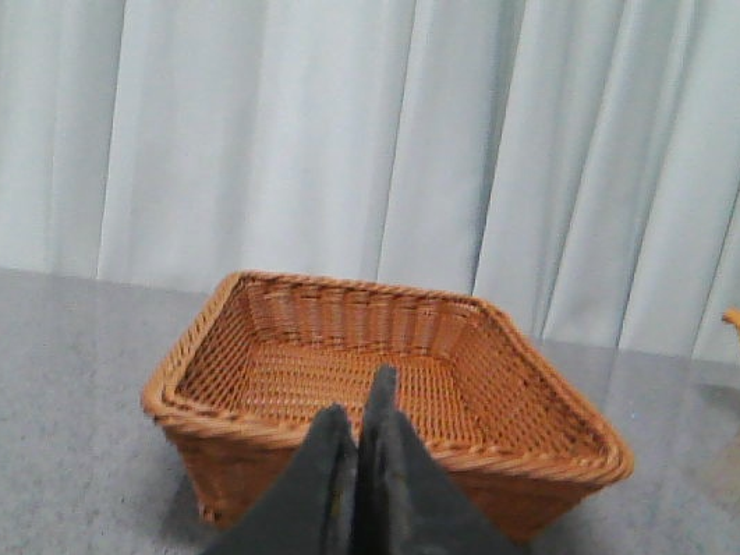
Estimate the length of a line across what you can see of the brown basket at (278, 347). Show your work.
Actual span ~ 24.3 cm
Edges: (142, 394), (600, 416)
Span in pixels = sqrt((600 - 142)**2 + (416 - 394)**2) = 459 px
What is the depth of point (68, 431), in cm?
41.8
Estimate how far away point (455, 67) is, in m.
0.744
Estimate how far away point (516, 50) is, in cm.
75.2
